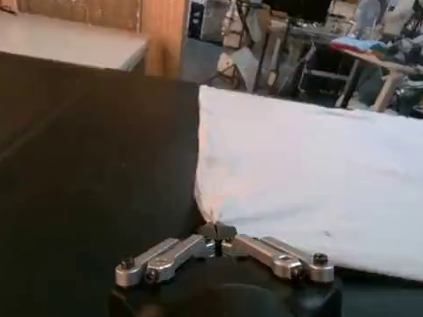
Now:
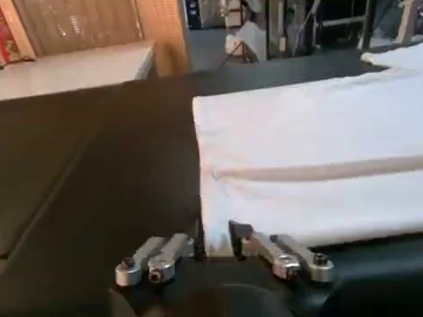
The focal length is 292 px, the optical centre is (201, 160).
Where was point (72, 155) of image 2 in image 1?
[24, 132]
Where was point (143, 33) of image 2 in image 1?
[141, 25]
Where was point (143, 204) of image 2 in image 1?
[89, 214]
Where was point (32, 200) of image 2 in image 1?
out of view
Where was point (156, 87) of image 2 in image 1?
[140, 84]
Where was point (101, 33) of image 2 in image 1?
[99, 11]
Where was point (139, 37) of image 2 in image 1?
[135, 27]
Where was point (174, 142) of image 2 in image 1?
[144, 150]
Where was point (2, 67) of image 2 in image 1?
out of view
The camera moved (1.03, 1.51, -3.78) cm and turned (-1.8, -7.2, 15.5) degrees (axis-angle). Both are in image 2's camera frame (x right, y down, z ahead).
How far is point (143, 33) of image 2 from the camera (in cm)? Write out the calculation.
Match in image 1: (141, 25)
Lens distortion: small
With the camera's turn undone = (141, 25) rotated by (1.8, 7.2, -15.5) degrees = (143, 33)
Shift in x = 143 - 143 = 0 px, too small to triangulate
Depth ≈ 139.1 cm
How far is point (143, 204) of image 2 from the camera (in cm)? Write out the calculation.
Match in image 1: (89, 214)
Lens distortion: small
With the camera's turn undone = (89, 214) rotated by (1.8, 7.2, -15.5) degrees = (146, 225)
Shift in y = 225 - 204 = 21 px
Pixels from centre = 225 - 160 = 65 px
Depth = (focal length × move down - pixels from centre × move ahead) / shift = (292 × 1.51 - 65 × (-3.78)) / 21 = (440.92 - (-245.7)) / 21 = 686.62 / 21 = 32.7 cm
